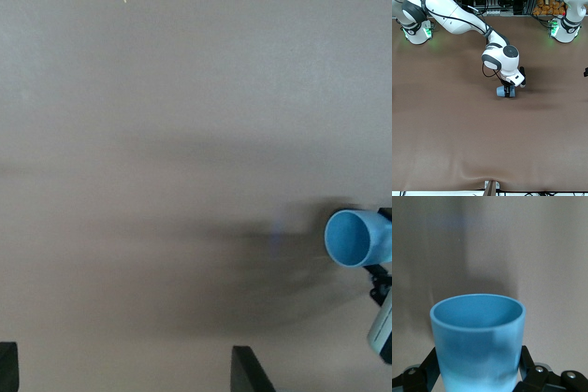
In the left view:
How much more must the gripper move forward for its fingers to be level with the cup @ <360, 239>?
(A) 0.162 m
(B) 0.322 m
(B)
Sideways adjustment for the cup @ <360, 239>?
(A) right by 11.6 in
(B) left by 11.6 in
(A)
